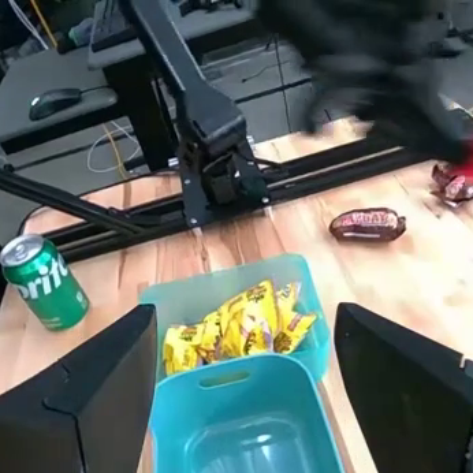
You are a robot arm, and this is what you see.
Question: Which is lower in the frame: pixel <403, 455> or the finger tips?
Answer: Pixel <403, 455> is lower in the frame.

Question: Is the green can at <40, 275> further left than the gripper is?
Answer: yes

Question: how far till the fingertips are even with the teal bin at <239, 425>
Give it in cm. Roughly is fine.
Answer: Around 23 centimetres forward.

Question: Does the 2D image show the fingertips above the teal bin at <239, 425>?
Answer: Yes.

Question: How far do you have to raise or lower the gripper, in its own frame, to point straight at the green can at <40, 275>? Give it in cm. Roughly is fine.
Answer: You'd move 15 centimetres down.

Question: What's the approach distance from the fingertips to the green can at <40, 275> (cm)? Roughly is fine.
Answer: Approximately 37 centimetres.

